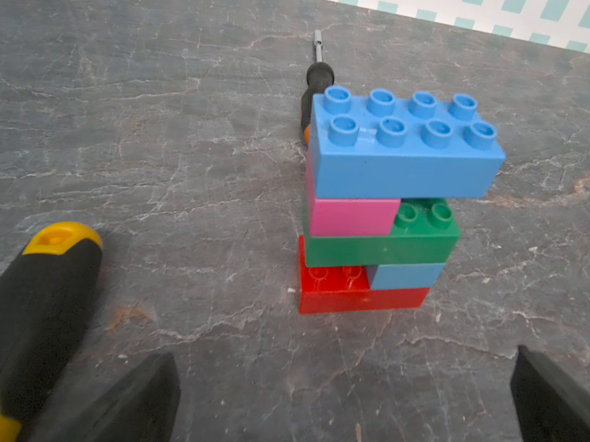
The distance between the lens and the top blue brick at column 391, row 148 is 0.111 metres.
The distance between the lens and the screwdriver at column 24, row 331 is 0.119 metres.
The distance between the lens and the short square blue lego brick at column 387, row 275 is 0.156 metres.
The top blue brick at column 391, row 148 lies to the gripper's right.
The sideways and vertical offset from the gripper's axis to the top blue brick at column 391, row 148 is 0.017 metres right and 0.047 metres up.
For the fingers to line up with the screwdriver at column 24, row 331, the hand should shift 0.108 metres left.
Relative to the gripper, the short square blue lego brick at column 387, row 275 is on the right.
